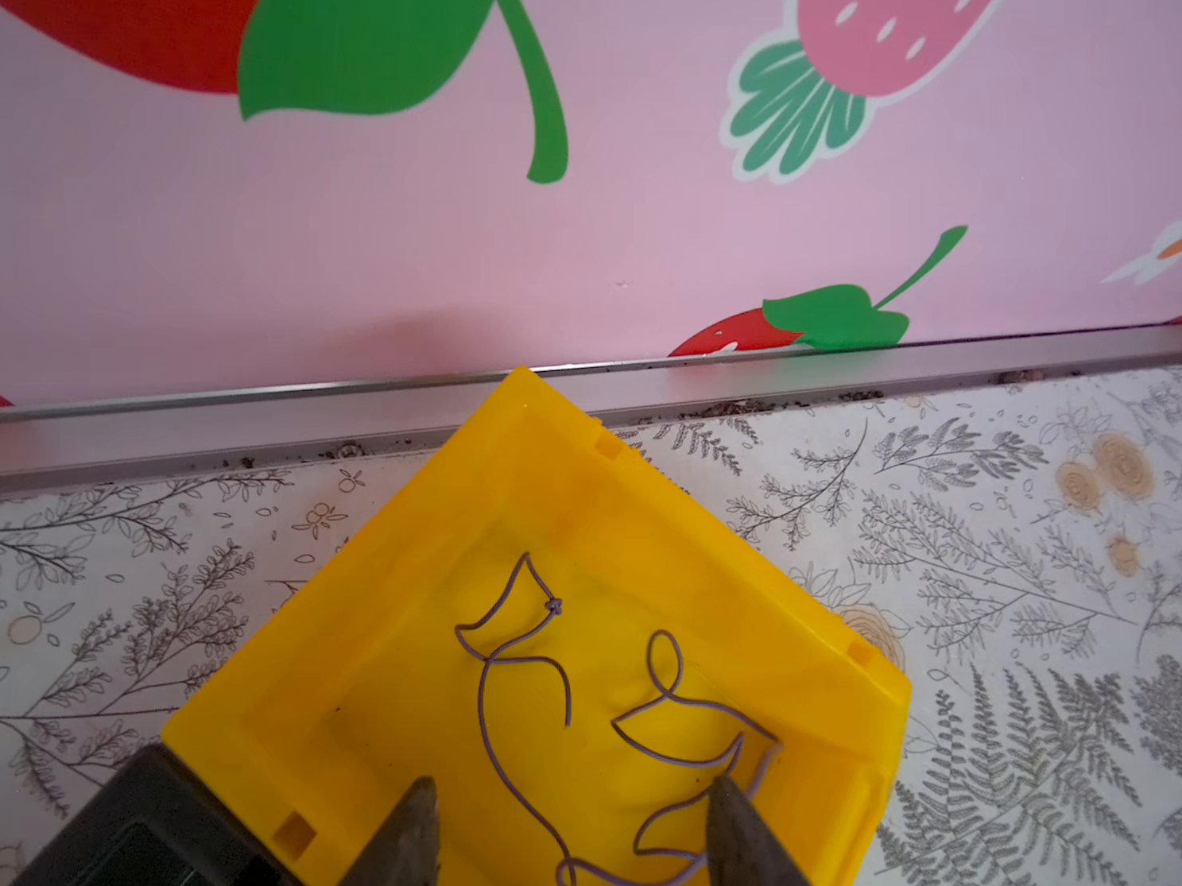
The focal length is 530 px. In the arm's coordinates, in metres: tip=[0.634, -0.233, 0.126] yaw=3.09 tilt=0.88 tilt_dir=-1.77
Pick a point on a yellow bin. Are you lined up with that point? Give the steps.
Yellow bin: at (809, 651)
Spot straight below the gripper: (515, 775)
Gap right in the picture ≈ 0.075 m
Gap up in the picture ≈ 0.032 m
Picture right, in the arm's axes = (cos(yaw), sin(yaw)) = (cos(3.09), sin(3.09)) = (-0.999, 0.052)
Picture up, in the arm's axes = (-sin(yaw), cos(yaw)) = (-0.052, -0.999)
Move = gap right × picture right + gap up × picture up = 0.075 × (-0.999, 0.052) + 0.032 × (-0.052, -0.999) = (-0.077, -0.028) m
Goal = tip + move = (0.634, -0.233) + (-0.077, -0.028) = (0.557, -0.261) m
Distance to move = √((-0.077)² + (-0.028)²) = 0.082 m
Lined up (within 0.02 m)? 0.082 ≥ 0.02, so no
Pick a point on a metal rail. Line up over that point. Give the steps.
Metal rail: at (909, 362)
Spot straight below the gripper: (515, 775)
Gap right in the picture ≈ 0.226 m
Gap up in the picture ≈ 0.203 m
Picture right, in the arm's axes = (cos(yaw), sin(yaw)) = (cos(3.09), sin(3.09)) = (-0.999, 0.052)
Picture up, in the arm's axes = (-sin(yaw), cos(yaw)) = (-0.052, -0.999)
Move = gap right × picture right + gap up × picture up = 0.226 × (-0.999, 0.052) + 0.203 × (-0.052, -0.999) = (-0.236, -0.191) m
Goal = tip + move = (0.634, -0.233) + (-0.236, -0.191) = (0.398, -0.424) m
Distance to move = √((-0.236)² + (-0.191)²) = 0.304 m
Lined up to begin with (within 0.02 m)? 0.304 ≥ 0.02, so no
